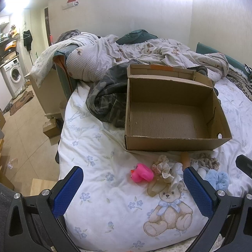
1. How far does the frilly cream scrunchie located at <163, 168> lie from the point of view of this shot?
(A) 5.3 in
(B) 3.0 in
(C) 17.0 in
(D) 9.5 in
D
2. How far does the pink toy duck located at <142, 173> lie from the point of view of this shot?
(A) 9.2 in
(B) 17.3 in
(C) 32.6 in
A
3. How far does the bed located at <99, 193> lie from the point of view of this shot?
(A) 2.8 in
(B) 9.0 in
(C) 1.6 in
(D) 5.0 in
B
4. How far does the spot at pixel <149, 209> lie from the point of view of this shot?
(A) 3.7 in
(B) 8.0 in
B
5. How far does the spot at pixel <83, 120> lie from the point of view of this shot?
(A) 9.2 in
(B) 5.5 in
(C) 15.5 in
C
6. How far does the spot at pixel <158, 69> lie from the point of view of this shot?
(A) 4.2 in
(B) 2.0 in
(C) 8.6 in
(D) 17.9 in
D
